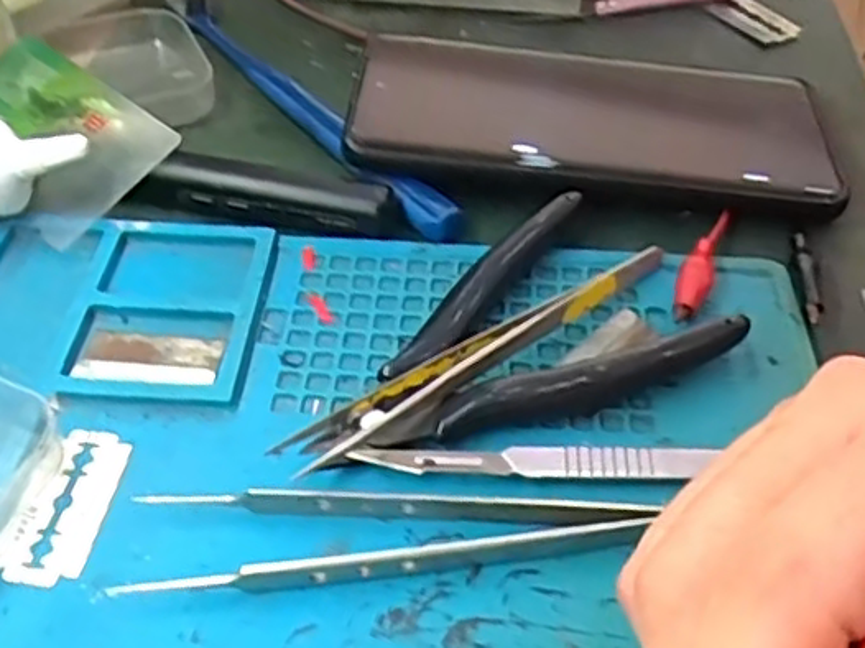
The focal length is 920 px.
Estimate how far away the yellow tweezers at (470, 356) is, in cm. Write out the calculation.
Opposite edges: (303, 451), (662, 249)
True size across the view ≈ 11.3 cm
Apparent size = √((662 - 303)² + (451 - 249)²) = 412 px
Depth = focal length × true size / apparent size = 920 × 11.3 / 412 = 25.2 cm
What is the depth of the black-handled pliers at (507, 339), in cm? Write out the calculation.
Opposite edges: (301, 473), (660, 250)
True size across the view ≈ 11.7 cm
Apparent size = √((660 - 301)² + (473 - 250)²) = 423 px
Depth = focal length × true size / apparent size = 920 × 11.7 / 423 = 25.4 cm
